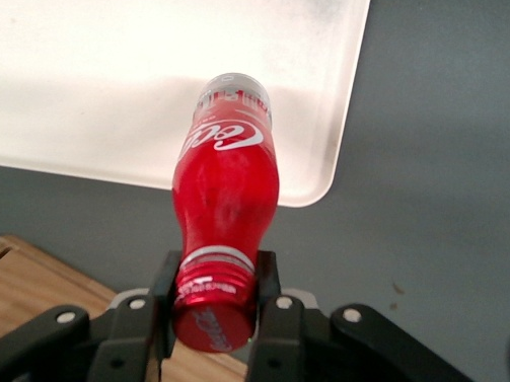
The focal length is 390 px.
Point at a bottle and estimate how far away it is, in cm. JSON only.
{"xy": [225, 183], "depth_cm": 14.6}
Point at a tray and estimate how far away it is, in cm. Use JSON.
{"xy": [85, 14], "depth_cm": 34.6}
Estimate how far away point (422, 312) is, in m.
0.422
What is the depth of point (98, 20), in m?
0.347
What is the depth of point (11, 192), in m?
0.396
